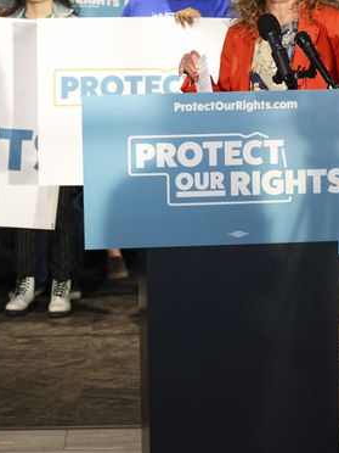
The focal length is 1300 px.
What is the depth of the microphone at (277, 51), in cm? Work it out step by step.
Edge pixels: (265, 13), (288, 89)
True size parallel to the image plane ≈ 19.3 cm
Size in pixels = sqrt((288 - 265)^2 + (89 - 13)^2) = 79 px
Depth = focal length * true size / size in pixels = 1300 * 19.3 / 79 = 317.6 cm
